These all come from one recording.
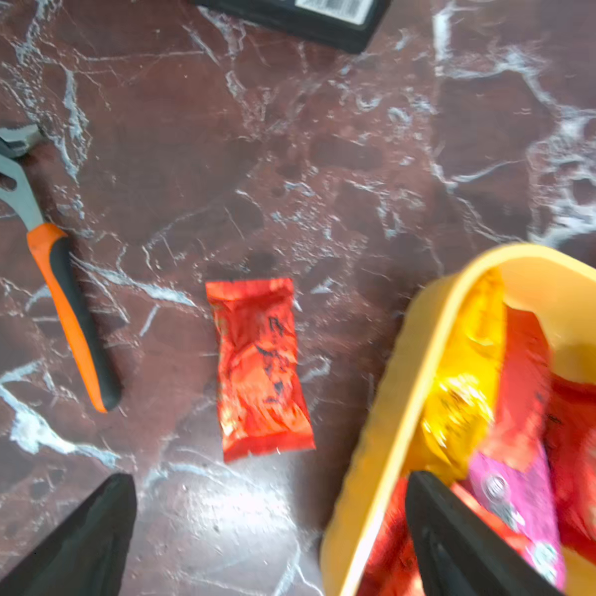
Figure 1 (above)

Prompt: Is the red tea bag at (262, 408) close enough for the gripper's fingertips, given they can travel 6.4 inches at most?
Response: yep

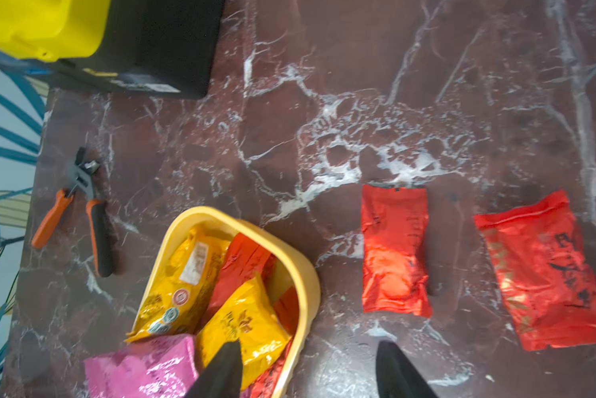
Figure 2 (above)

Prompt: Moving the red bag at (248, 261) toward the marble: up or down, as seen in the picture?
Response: up

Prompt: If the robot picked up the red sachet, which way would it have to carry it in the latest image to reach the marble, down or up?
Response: up

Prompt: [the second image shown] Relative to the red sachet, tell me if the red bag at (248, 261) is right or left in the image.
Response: left

